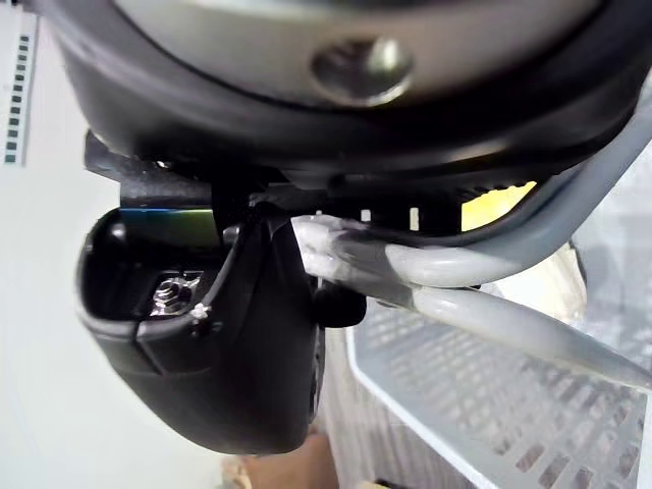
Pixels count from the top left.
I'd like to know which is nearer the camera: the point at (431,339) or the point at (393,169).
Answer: The point at (393,169) is closer.
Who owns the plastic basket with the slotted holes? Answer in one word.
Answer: Unknown
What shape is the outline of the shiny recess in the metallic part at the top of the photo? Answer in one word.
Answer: Oval
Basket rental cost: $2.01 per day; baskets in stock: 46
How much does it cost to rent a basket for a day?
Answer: Renting a basket costs $2.01 per day.
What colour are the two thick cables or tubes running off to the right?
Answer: White or pale grey
